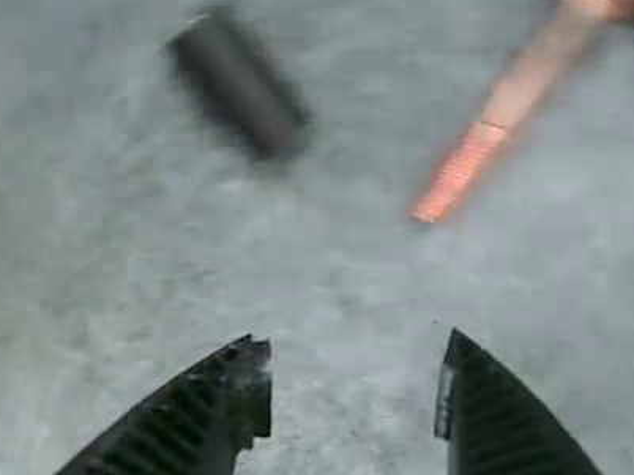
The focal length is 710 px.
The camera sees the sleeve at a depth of 6.6 inches.
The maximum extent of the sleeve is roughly 1.5 inches.
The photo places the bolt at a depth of 6.8 inches.
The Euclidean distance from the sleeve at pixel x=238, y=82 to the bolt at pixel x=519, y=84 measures 2.7 inches.
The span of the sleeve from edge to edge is 0.8 inches.
